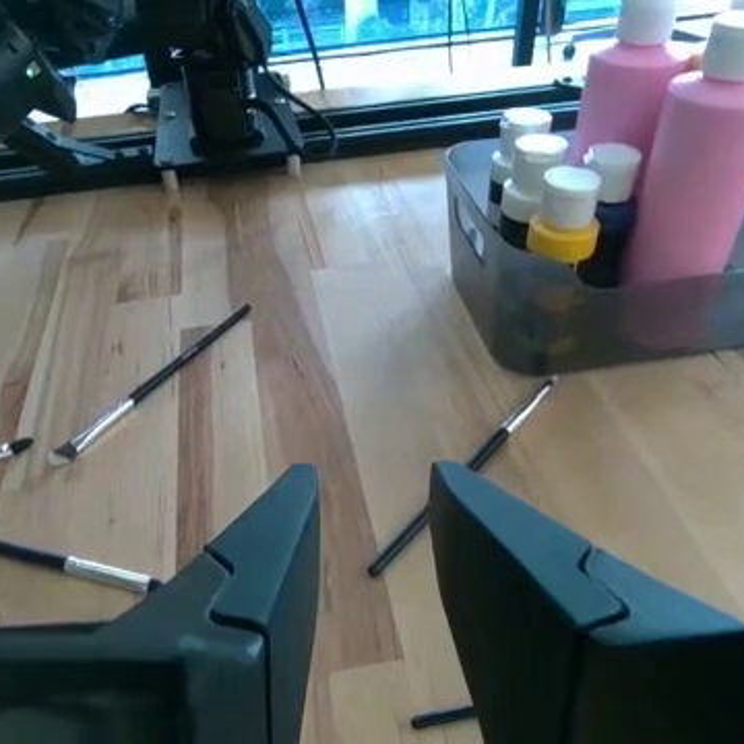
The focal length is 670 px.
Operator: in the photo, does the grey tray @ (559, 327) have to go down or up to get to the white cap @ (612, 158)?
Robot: up
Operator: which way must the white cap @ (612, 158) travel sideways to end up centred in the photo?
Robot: left
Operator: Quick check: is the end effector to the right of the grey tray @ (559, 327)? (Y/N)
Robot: N
